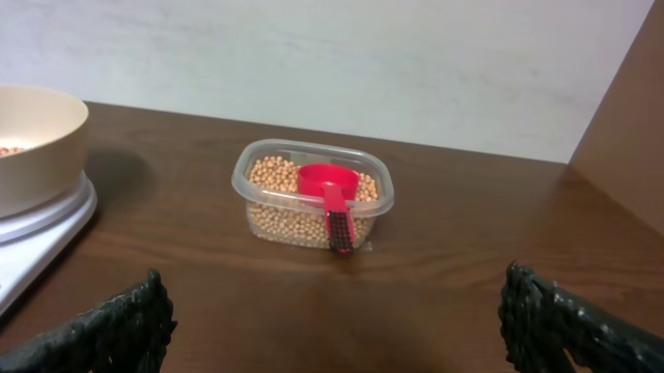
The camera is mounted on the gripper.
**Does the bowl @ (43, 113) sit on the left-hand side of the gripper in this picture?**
Yes

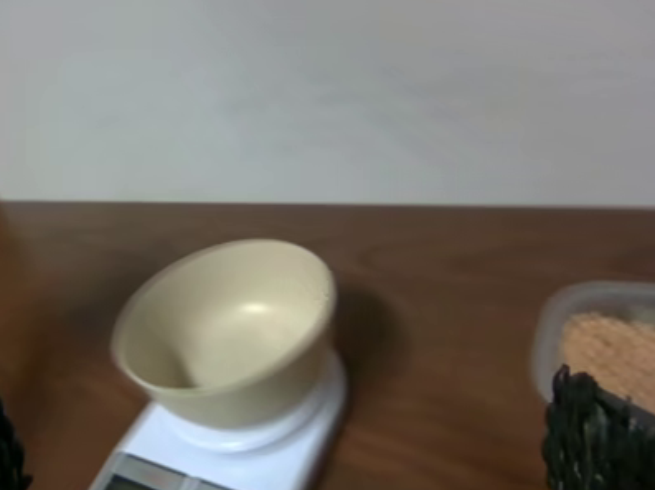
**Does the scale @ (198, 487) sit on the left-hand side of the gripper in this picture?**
Yes

